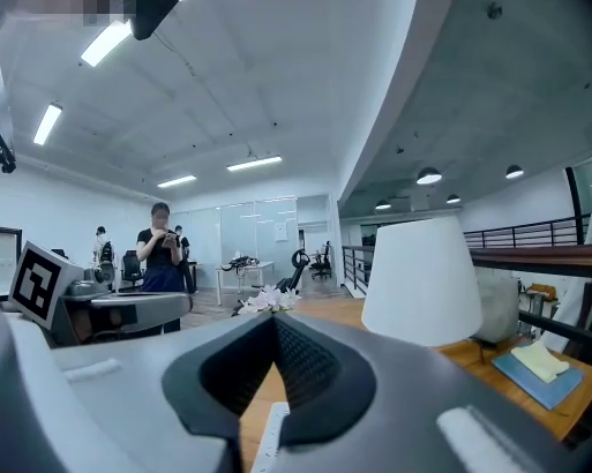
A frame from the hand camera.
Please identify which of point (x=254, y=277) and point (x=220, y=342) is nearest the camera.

Point (x=220, y=342) is nearer.

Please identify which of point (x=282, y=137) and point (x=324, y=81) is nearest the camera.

Point (x=324, y=81) is nearer.

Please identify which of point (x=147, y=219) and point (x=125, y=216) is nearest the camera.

Point (x=125, y=216) is nearer.

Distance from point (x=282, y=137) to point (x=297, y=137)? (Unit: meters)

That's roughly 0.36 m.

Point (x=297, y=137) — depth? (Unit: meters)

Its depth is about 3.82 m.

